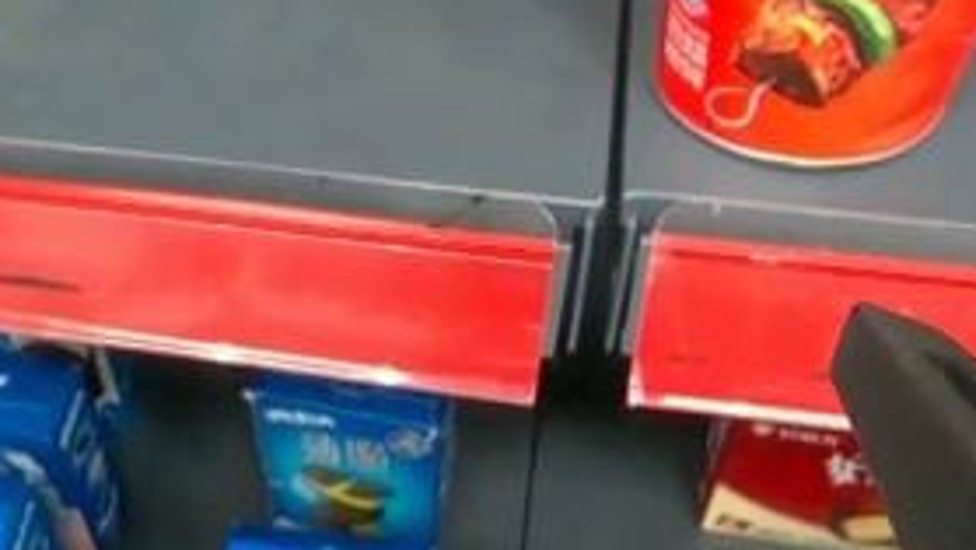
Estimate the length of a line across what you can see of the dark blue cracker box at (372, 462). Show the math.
Real size ~ 9.8 cm
Opposite edges: (260, 447), (447, 473)
Apparent size = sqrt((447 - 260)**2 + (473 - 447)**2) = 189 px
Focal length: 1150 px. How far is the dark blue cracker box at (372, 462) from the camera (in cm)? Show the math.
Depth = focal length * real size / apparent size = 1150 * 9.8 / 189 = 59.6 cm
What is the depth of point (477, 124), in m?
0.275
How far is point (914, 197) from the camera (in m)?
0.249
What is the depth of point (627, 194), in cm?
25.8
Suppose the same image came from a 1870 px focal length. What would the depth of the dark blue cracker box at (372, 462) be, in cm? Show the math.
Depth = focal length * real size / apparent size = 1870 * 9.8 / 189 = 97.0 cm
